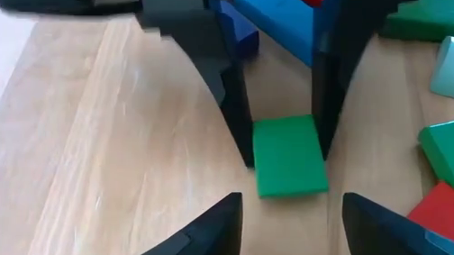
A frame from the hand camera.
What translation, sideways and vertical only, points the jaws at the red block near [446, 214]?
6.6cm right / 0.8cm down.
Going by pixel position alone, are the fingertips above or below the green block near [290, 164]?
Below.
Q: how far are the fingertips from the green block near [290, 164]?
Around 2.7cm.
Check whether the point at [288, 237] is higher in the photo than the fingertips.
No.
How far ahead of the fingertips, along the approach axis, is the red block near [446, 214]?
Around 1.0cm.
